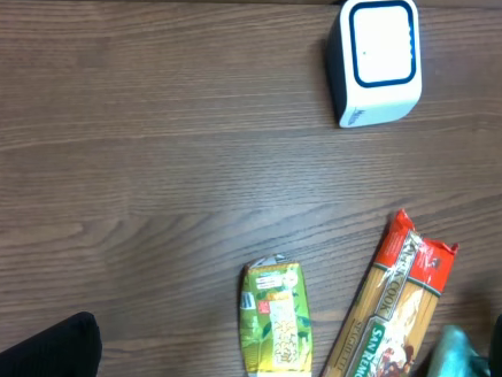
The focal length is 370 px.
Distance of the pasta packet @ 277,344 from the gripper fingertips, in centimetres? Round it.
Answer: 29
